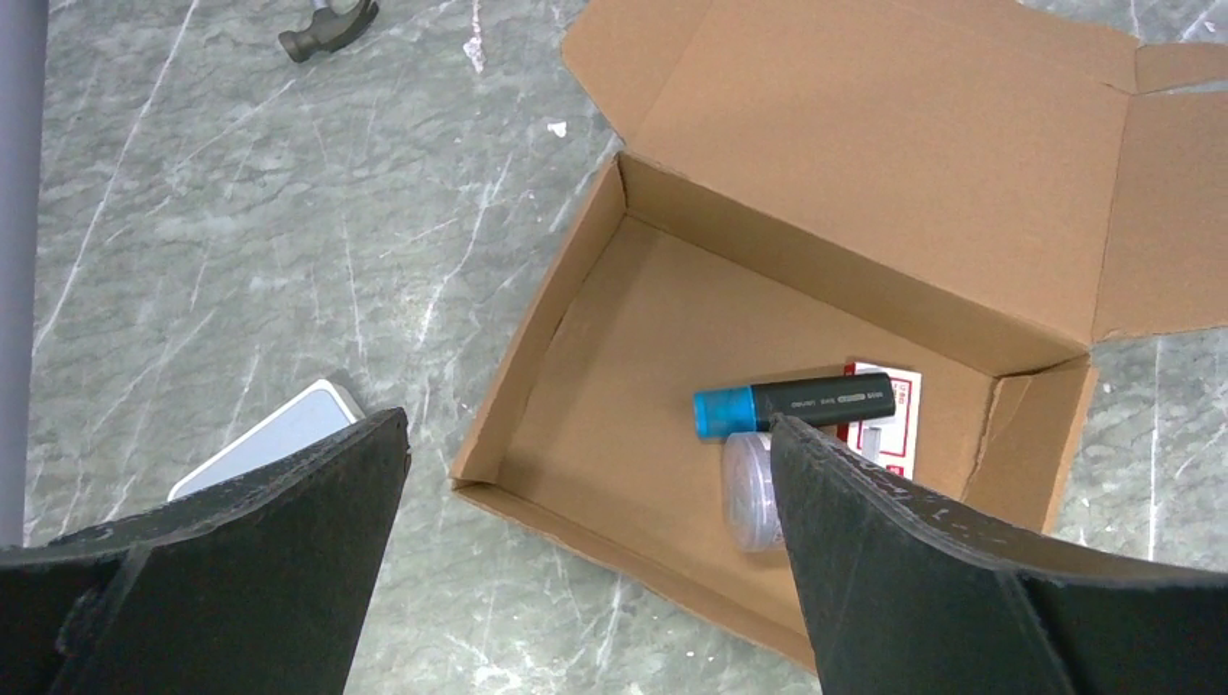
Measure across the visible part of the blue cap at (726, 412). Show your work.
Actual size ≈ 3.2 cm
Edges: (696, 416), (755, 409)
Size in the image = √((755 - 696)² + (416 - 409)²) = 59 px
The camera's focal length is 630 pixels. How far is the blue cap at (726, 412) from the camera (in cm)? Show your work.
Depth = focal length × actual size / size in the image = 630 × 3.2 / 59 = 34.2 cm
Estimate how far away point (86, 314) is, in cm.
36.6
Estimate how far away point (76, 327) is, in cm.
36.4
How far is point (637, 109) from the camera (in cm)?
33.0
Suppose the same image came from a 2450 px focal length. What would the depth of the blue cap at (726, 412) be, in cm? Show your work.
Depth = focal length × actual size / size in the image = 2450 × 3.2 / 59 = 132.9 cm
